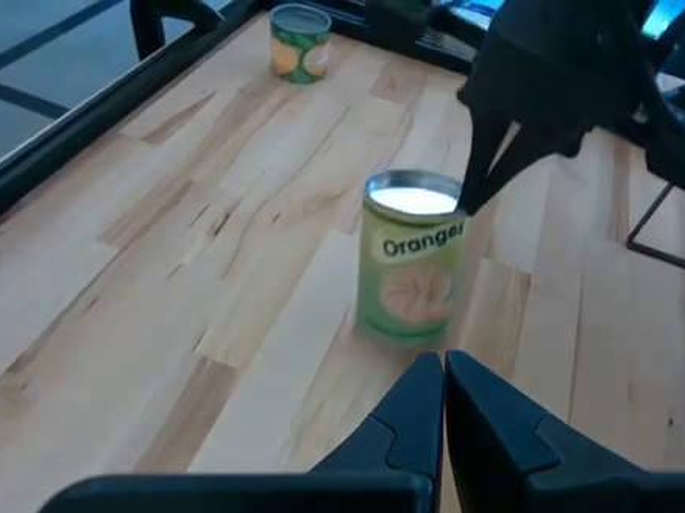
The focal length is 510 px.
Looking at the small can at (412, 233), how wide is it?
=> roughly 6.4 cm
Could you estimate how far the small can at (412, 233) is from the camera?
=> Maybe 29.4 cm.
